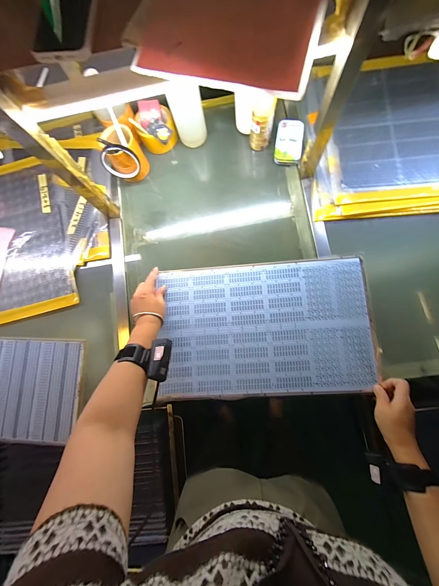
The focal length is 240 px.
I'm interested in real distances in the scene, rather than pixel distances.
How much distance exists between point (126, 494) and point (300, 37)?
57.0cm

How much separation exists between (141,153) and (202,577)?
28.57 inches

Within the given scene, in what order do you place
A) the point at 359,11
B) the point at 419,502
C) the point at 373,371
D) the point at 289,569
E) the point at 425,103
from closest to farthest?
the point at 289,569 → the point at 359,11 → the point at 419,502 → the point at 373,371 → the point at 425,103

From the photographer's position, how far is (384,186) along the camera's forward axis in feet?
1.837

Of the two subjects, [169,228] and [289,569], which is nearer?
[289,569]

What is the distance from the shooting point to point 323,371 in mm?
516

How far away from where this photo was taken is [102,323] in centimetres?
57.5

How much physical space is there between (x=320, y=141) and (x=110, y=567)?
2.137ft

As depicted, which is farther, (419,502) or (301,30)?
(419,502)

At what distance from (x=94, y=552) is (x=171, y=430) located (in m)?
0.582

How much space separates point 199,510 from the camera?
43.0 centimetres

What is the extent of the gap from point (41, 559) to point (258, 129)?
71.2 centimetres

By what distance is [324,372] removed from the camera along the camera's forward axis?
1.691ft

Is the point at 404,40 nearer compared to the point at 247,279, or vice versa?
the point at 404,40

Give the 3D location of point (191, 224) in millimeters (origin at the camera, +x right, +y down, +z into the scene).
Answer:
(-69, -171, 590)

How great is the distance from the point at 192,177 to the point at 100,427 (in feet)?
1.985

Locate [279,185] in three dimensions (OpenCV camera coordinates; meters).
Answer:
(0.149, -0.270, 0.593)

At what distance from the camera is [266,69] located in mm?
297

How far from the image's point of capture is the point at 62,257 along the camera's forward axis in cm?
59.5

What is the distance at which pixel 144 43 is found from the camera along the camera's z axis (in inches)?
11.92

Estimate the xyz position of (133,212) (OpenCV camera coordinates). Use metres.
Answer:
(-0.223, -0.209, 0.617)

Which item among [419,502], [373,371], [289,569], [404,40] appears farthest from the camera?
[373,371]

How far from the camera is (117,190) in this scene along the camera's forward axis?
62.9 cm
